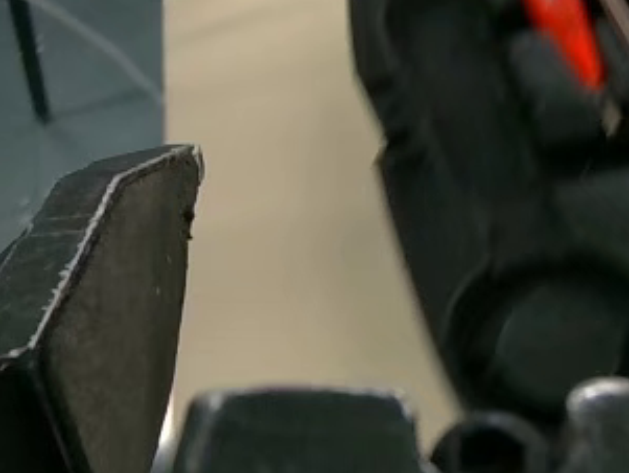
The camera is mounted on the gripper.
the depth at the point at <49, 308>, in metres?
0.064 m
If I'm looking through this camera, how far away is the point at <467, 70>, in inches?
11.7 in
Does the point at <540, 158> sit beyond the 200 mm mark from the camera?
Yes
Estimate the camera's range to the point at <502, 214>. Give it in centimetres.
24.9 cm
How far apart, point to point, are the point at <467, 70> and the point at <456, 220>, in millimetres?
81 mm
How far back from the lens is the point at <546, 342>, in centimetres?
21.9 cm
